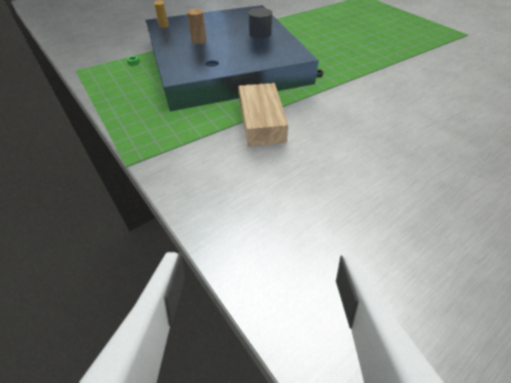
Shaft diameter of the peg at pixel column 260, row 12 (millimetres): 34
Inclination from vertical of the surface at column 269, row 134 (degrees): 0
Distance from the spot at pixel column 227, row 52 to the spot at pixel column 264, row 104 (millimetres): 122
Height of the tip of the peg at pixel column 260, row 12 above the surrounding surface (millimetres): 29
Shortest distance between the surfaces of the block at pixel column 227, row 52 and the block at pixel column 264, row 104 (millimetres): 11
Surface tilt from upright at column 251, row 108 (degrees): 90
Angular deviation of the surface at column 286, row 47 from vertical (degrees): 90
